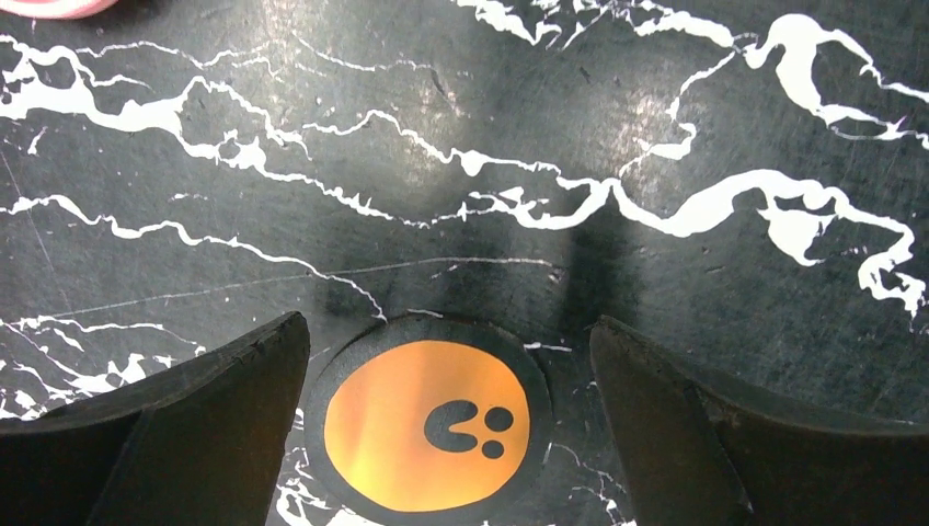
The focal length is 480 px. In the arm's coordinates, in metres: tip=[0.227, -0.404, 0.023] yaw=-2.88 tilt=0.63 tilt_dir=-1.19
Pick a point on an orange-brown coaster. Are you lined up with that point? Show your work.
Orange-brown coaster: at (427, 415)
Going straight down, the gripper lands at: (450, 317)
Offset right in the image ≈ -0.008 m
Offset up in the image ≈ -0.037 m
Image right, in the arm's axes = (cos(yaw), sin(yaw)) = (cos(-2.88), sin(-2.88)) = (-0.966, -0.259)
Image up, in the arm's axes = (-sin(yaw), cos(yaw)) = (0.259, -0.966)
Move = offset right × image right + offset up × image up = -0.008 × (-0.966, -0.259) + (-0.037) × (0.259, -0.966) = (-0.002, 0.038) m
New position = tip + move = (0.227, -0.404) + (-0.002, 0.038) = (0.225, -0.366) m
Distance to move = √((-0.002)² + 0.038²) = 0.038 m
Lined up (within 0.02 m)? 0.038 ≥ 0.02, so no
